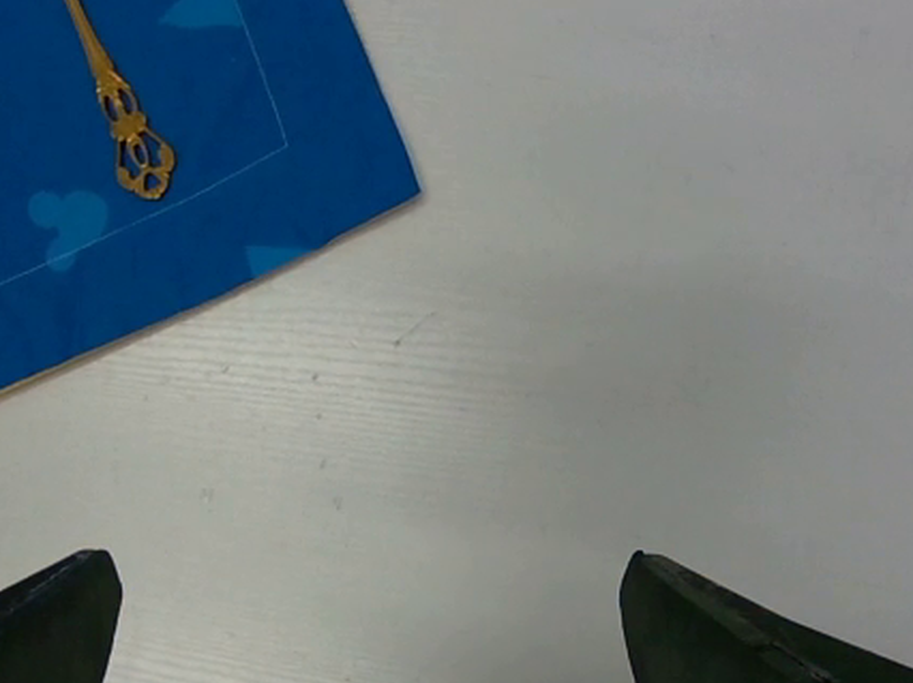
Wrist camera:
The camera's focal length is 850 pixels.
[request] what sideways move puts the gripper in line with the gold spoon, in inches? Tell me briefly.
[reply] It comes to 3.6 in left.
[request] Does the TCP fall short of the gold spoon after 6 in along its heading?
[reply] Yes.
